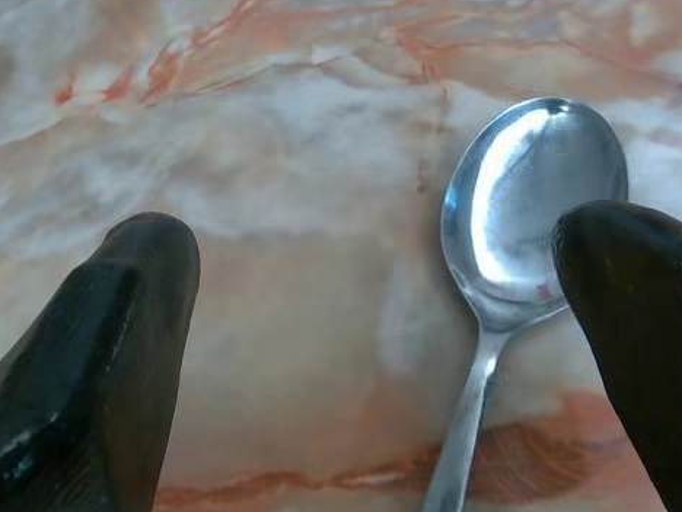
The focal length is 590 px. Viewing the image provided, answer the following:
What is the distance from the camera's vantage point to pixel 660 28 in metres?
0.191

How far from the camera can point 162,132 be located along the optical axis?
0.203 meters

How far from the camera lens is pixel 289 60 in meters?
0.214

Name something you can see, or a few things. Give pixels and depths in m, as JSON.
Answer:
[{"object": "metal spoon", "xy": [510, 276], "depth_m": 0.141}]

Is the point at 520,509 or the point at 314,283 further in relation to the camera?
the point at 314,283

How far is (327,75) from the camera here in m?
0.205

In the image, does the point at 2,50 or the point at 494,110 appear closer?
the point at 494,110

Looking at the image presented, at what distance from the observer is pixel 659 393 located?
7.9cm

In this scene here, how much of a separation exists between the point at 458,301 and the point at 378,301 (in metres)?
0.020

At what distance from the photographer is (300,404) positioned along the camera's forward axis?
139mm

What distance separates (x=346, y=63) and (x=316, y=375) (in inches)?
4.59

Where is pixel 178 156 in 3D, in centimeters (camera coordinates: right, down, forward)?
(-5.4, -3.3, 19.4)

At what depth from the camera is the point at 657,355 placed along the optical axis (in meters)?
0.078

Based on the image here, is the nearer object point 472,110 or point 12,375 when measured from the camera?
point 12,375

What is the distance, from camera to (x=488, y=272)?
0.466 feet

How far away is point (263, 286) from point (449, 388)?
5.5 centimetres

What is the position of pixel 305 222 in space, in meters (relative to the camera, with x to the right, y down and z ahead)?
(-0.010, -0.010, 0.170)

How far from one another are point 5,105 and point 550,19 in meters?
0.209
